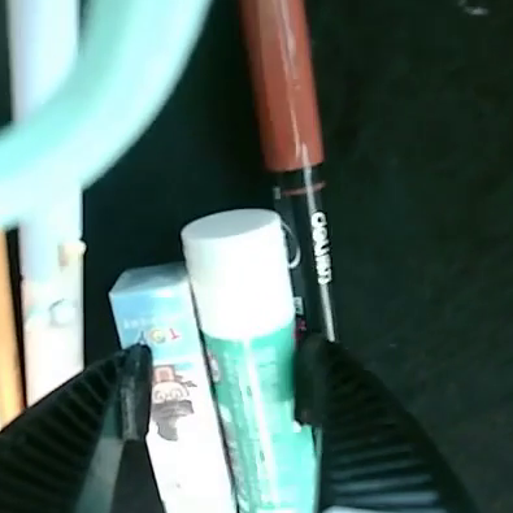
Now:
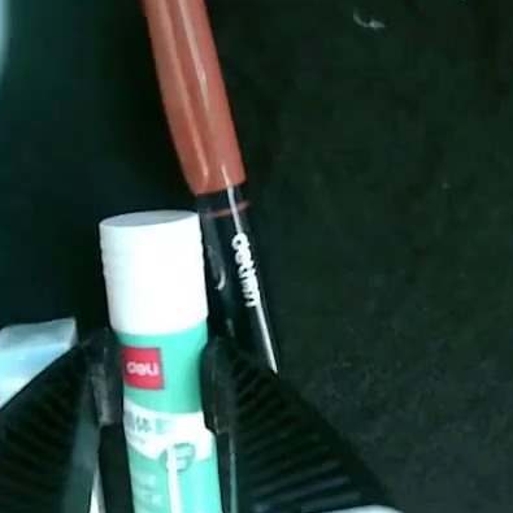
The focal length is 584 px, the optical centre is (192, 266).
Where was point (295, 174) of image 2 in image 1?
[373, 154]
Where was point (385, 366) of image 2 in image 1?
[429, 352]
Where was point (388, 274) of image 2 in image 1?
[449, 263]
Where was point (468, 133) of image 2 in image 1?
out of view
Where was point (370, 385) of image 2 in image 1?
[413, 368]
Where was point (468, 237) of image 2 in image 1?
out of view
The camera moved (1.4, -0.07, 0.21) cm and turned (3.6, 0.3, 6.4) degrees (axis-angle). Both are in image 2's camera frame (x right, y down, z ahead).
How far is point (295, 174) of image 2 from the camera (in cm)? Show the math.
In image 1: (373, 154)
Lens distortion: small
Corrected for the turn = (373, 154) rotated by (-3.6, -0.3, -6.4) degrees = (356, 173)
Shift in x = 356 - 295 = 61 px
Pixels from centre = 356 - 192 = 164 px
Depth = (focal length · move right - pixels from centre · move ahead) / shift = (584 · 1.4 - 164 · 0.21) / 61 = (817.6 - 34.44) / 61 = 783.16 / 61 = 12.8 cm
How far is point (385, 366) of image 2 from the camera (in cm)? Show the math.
In image 1: (429, 352)
Lens distortion: small
Corrected for the turn = (429, 352) rotated by (-3.6, -0.3, -6.4) degrees = (438, 362)
Shift in x = 438 - 385 = 53 px
Pixels from centre = 438 - 192 = 246 px
Depth = (focal length · move right - pixels from centre · move ahead) / shift = (584 · 1.4 - 246 · 0.21) / 53 = (817.6 - 51.66) / 53 = 765.94 / 53 = 14.5 cm
